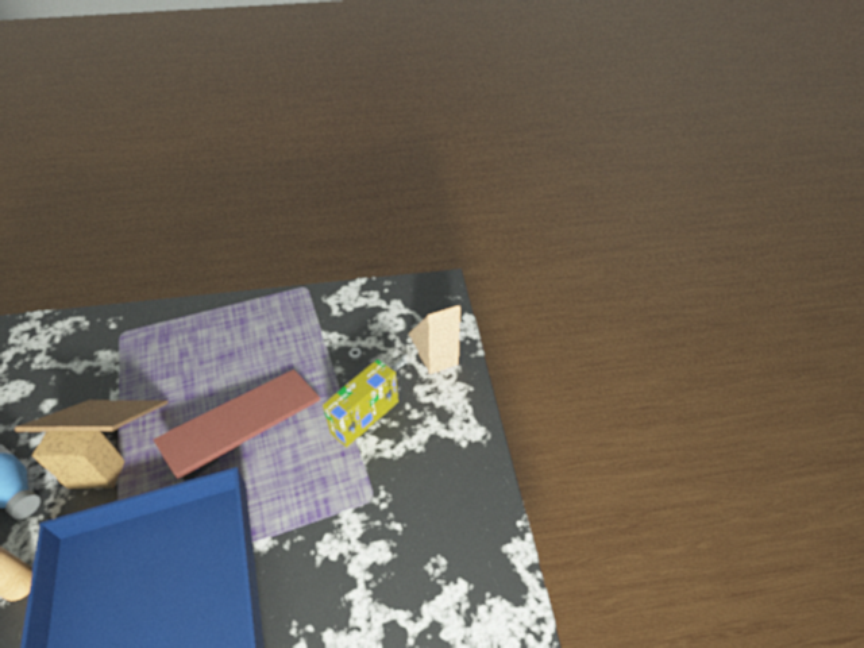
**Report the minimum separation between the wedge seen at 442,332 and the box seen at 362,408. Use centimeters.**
around 6.8 centimetres

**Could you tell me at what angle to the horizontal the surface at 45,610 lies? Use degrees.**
around 89 deg

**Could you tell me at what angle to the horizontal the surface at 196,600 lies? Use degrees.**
around 0 deg

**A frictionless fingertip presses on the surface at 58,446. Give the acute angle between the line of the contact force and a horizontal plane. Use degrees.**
around 90 deg

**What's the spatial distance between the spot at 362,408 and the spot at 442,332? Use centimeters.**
around 15.0 centimetres

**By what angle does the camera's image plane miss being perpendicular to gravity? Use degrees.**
around 42 deg

